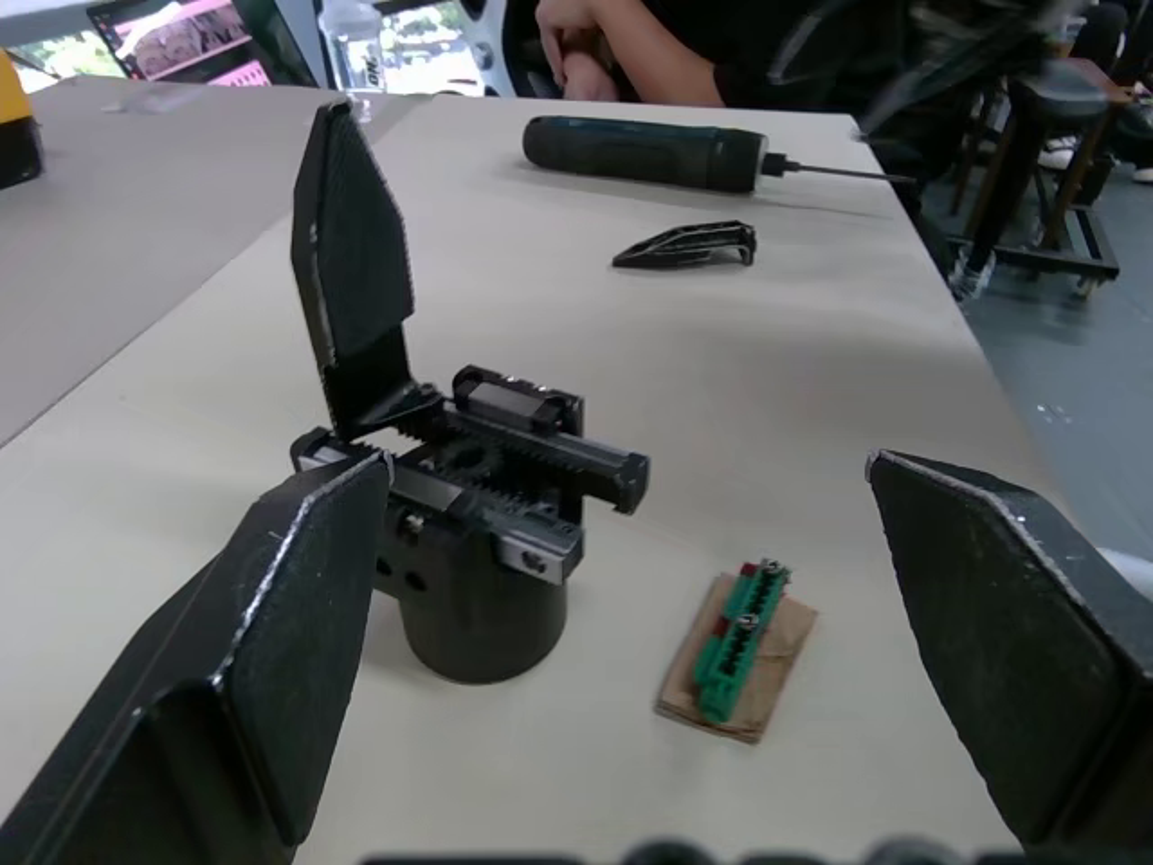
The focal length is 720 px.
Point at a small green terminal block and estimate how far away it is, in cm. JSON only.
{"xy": [723, 667], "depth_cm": 18.4}
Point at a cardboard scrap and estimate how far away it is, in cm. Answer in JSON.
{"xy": [789, 626], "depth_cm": 20.6}
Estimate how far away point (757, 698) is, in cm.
18.8
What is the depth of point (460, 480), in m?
0.166
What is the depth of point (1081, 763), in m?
0.062
